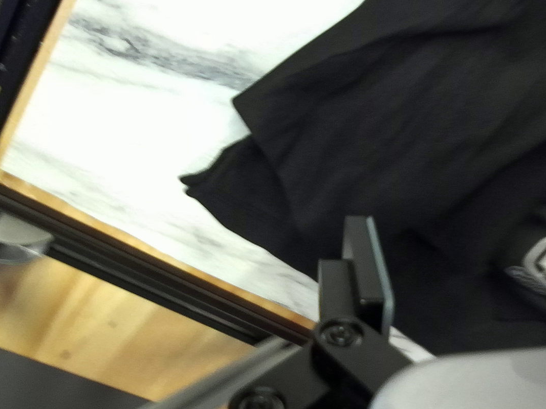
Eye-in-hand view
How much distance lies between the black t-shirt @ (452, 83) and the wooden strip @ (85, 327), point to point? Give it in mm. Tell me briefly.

roughly 309 millimeters

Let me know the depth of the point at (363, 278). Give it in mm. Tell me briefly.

About 119 millimeters from the camera.

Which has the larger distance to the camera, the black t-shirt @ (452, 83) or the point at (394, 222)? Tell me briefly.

The point at (394, 222) is farther.

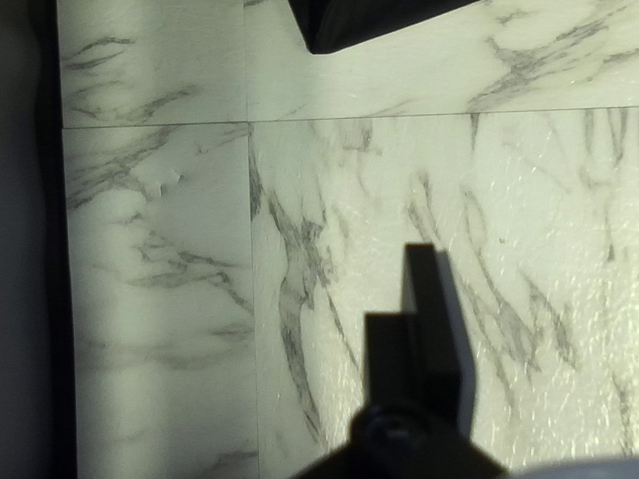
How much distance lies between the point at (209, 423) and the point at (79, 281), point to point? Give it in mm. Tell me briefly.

roughly 161 millimeters

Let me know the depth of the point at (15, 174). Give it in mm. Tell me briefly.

About 642 millimeters from the camera.

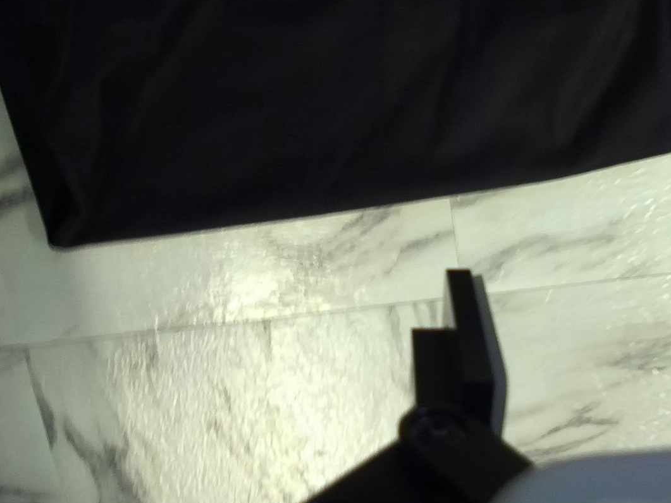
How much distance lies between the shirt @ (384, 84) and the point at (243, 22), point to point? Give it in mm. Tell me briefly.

roughly 91 millimeters

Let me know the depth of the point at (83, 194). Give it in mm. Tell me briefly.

About 449 millimeters from the camera.

